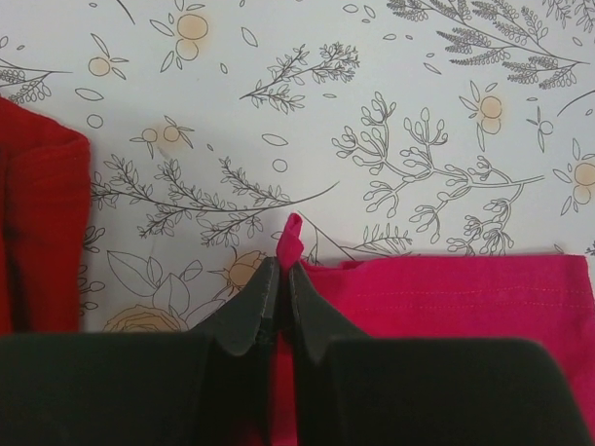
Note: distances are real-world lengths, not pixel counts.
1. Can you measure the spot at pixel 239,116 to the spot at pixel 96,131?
2.3 inches
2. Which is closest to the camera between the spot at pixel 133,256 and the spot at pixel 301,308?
the spot at pixel 301,308
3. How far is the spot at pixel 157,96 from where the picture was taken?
6.2 inches
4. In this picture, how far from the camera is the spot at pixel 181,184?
6.3 inches
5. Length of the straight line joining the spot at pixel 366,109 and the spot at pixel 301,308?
4.3 inches
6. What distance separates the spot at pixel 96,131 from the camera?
6.1 inches
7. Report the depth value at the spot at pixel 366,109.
6.7 inches
